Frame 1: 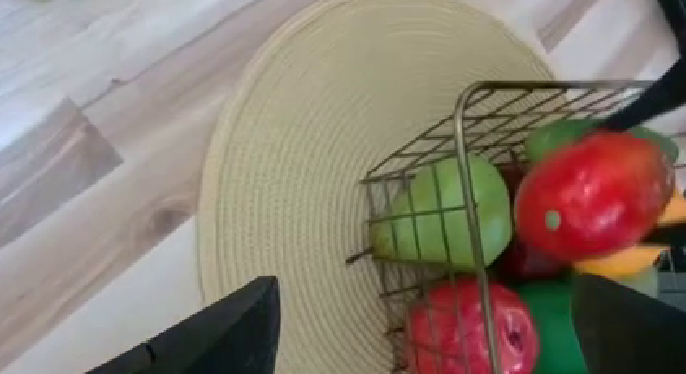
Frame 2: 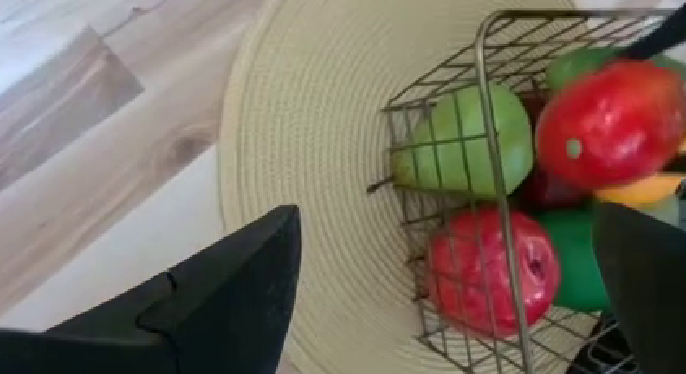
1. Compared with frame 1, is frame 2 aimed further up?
no
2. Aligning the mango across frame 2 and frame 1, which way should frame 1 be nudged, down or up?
up
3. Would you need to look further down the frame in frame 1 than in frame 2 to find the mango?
yes
